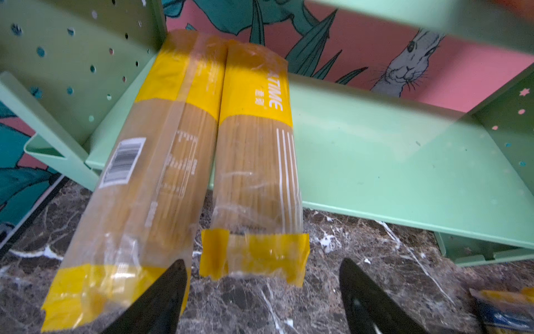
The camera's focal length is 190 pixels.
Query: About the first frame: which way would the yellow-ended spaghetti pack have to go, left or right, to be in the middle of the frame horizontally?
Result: Right.
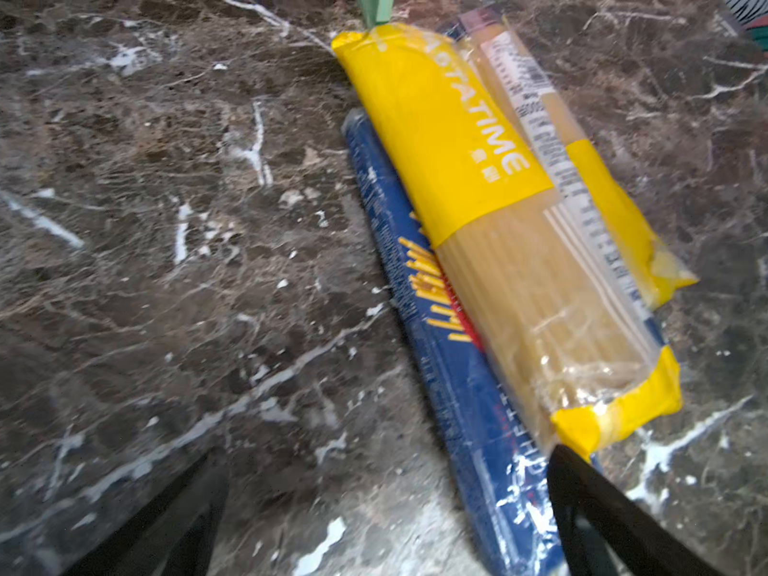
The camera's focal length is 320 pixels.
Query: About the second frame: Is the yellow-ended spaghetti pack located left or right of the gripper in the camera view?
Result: Right.
